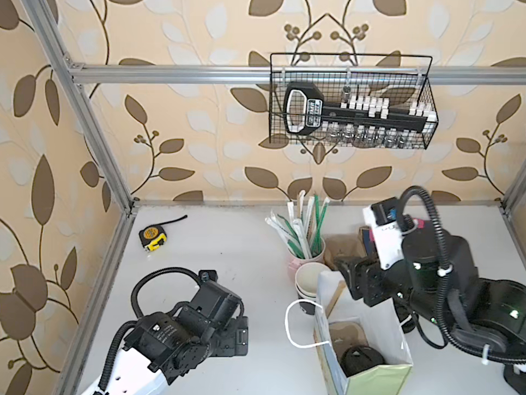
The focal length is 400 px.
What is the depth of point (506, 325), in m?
0.417
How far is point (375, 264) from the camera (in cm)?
55.0
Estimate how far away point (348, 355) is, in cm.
78.7
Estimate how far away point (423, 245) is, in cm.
45.0
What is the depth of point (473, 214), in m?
1.207
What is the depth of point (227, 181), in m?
1.206
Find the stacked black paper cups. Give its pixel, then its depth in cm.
(306, 285), 89.8 cm
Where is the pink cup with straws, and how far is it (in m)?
(298, 230), 0.884 m
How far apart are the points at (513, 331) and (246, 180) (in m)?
0.909
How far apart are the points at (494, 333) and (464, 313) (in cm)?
3.6
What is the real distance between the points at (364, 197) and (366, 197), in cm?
0.6
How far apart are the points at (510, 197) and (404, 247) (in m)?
0.936
